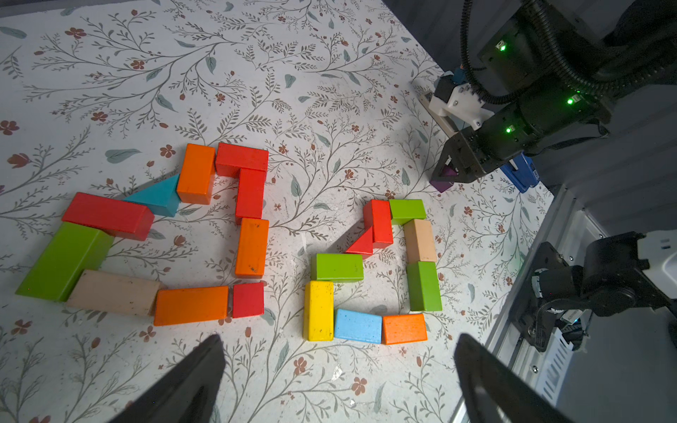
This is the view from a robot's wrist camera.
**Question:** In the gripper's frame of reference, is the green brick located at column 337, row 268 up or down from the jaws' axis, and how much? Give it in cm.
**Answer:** 9.7 centimetres down.

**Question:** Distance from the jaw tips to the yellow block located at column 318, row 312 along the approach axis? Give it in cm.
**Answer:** About 12.3 centimetres.

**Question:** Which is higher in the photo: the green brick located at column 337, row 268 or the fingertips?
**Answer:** The green brick located at column 337, row 268.

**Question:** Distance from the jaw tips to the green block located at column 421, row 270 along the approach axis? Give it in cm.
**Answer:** About 19.4 centimetres.

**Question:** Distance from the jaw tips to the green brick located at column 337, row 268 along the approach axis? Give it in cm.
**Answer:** About 16.2 centimetres.

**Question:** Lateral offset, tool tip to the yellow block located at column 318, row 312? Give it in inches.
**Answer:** 0.9 inches to the left.

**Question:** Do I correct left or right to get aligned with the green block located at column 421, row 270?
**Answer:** Right.

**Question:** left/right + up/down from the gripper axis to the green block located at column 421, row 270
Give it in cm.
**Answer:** 11.5 centimetres to the right / 12.8 centimetres down.

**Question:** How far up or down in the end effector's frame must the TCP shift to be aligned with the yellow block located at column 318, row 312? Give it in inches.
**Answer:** 4.8 inches down.

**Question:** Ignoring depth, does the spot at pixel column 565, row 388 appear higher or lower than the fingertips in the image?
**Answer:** Lower.

